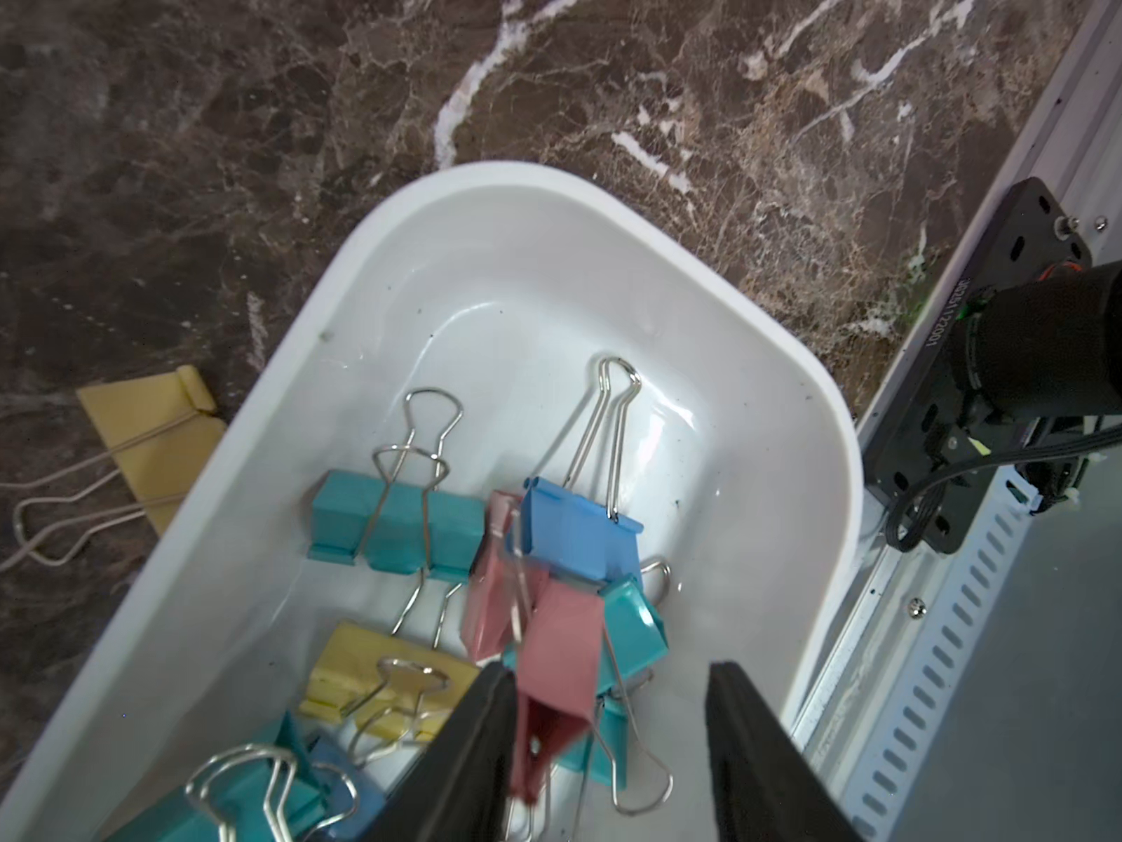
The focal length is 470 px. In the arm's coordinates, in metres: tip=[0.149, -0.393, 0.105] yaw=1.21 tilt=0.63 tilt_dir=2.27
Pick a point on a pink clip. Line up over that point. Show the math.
Pink clip: at (559, 653)
Where the gripper would land: (564, 619)
Offset right in the picture ~ -0.003 m
Offset up in the picture ~ -0.006 m
Picture right, in the arm's axes = (cos(yaw), sin(yaw)) = (cos(1.21), sin(1.21)) = (0.353, 0.936)
Picture up, in the arm's axes = (-sin(yaw), cos(yaw)) = (-0.936, 0.353)
Move = offset right * picture right + offset up * picture up = -0.003 * (0.353, 0.936) + (-0.006) * (-0.936, 0.353) = (0.005, -0.005) m
Target = tip + move = (0.149, -0.393) + (0.005, -0.005) = (0.154, -0.398) m
Length of the move = sqrt(0.005**2 + (-0.005)**2) = 0.007 m
Lined up already (within 0.02 m)? 0.007 < 0.02, so yes
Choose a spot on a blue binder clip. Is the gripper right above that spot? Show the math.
Blue binder clip: at (578, 536)
Where the gripper would land: (564, 619)
Offset right in the picture ~ 0.009 m
Offset up in the picture ~ 0.018 m
Picture right, in the arm's axes = (cos(yaw), sin(yaw)) = (cos(1.21), sin(1.21)) = (0.353, 0.936)
Picture up, in the arm's axes = (-sin(yaw), cos(yaw)) = (-0.936, 0.353)
Move = offset right * picture right + offset up * picture up = 0.009 * (0.353, 0.936) + 0.018 * (-0.936, 0.353) = (-0.014, 0.015) m
Target = tip + move = (0.149, -0.393) + (-0.014, 0.015) = (0.135, -0.378) m
Length of the move = sqrt((-0.014)**2 + 0.015**2) = 0.021 m
Lined up (within 0.02 m)? 0.021 >= 0.02, so no
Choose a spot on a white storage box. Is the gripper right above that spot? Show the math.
White storage box: at (498, 276)
Where the gripper would land: (564, 619)
Offset right in the picture ~ -0.016 m
Offset up in the picture ~ 0.103 m
Picture right, in the arm's axes = (cos(yaw), sin(yaw)) = (cos(1.21), sin(1.21)) = (0.353, 0.936)
Picture up, in the arm's axes = (-sin(yaw), cos(yaw)) = (-0.936, 0.353)
Move = offset right * picture right + offset up * picture up = -0.016 * (0.353, 0.936) + 0.103 * (-0.936, 0.353) = (-0.102, 0.021) m
Target = tip + move = (0.149, -0.393) + (-0.102, 0.021) = (0.047, -0.372) m
Length of the move = sqrt((-0.102)**2 + 0.021**2) = 0.104 m
Lined up (within 0.02 m)? 0.104 >= 0.02, so no
